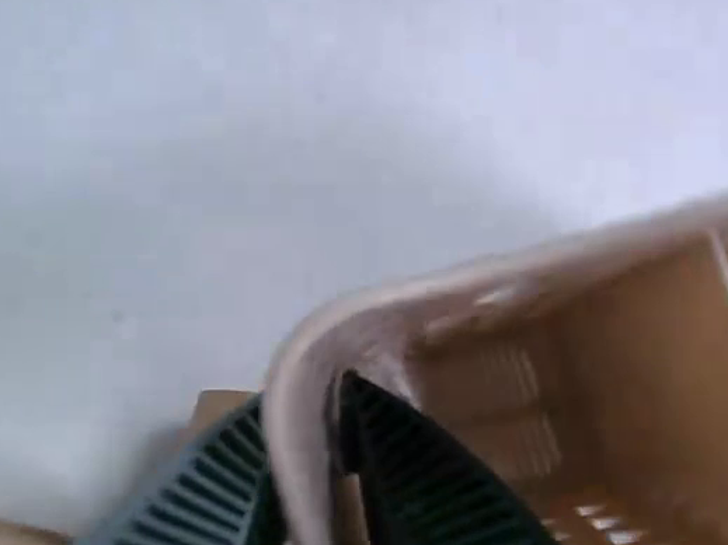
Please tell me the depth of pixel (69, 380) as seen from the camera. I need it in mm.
about 229 mm
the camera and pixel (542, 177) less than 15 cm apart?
no
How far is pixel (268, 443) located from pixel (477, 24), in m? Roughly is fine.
about 0.23 m
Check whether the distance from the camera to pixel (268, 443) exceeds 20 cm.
no
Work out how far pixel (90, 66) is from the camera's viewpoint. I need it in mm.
about 258 mm
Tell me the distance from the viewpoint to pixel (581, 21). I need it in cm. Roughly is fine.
about 28 cm
